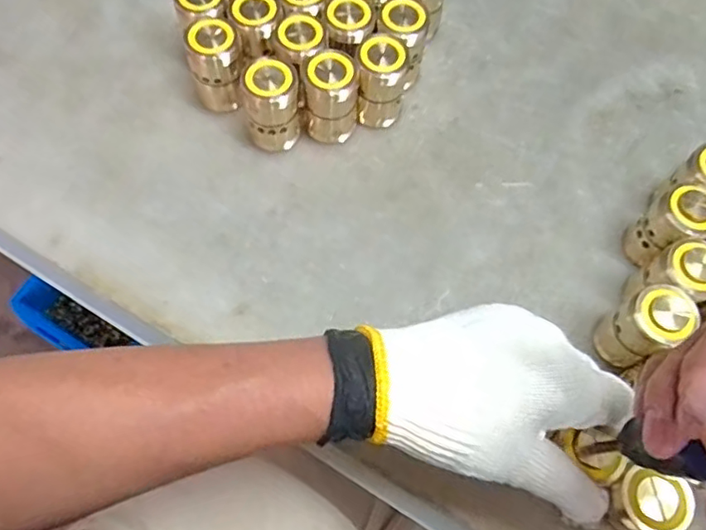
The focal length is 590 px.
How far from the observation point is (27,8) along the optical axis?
48.0 centimetres

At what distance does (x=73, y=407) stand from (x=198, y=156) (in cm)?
22.9

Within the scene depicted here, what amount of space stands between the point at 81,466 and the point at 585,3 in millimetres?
506

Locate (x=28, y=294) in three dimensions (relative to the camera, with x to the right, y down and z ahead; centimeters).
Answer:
(-50.9, 4.6, 92.0)

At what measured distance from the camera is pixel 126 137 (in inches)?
17.07

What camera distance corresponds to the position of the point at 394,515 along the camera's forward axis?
0.456 m

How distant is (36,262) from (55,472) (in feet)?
0.680

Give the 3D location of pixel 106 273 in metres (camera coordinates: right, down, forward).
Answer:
(-0.168, 0.006, 0.399)

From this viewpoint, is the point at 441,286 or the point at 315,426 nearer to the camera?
the point at 315,426

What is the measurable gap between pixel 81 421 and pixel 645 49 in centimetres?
49.8

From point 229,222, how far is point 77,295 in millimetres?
116

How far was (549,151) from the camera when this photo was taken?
0.453m

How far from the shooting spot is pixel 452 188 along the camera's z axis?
43.7 cm

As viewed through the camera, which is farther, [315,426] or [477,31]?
[477,31]

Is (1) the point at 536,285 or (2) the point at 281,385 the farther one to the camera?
(1) the point at 536,285

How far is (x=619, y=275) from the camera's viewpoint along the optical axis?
1.367 feet

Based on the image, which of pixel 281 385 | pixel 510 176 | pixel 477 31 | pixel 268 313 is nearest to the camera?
pixel 281 385

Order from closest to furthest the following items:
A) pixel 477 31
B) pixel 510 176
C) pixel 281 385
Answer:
1. pixel 281 385
2. pixel 510 176
3. pixel 477 31

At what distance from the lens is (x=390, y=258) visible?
41.2cm

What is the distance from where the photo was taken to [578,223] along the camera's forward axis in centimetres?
43.4

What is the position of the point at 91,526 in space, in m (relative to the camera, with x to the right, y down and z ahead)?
(-0.197, 0.197, 0.442)

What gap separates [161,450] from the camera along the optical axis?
0.872 ft

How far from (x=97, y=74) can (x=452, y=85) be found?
28.0cm
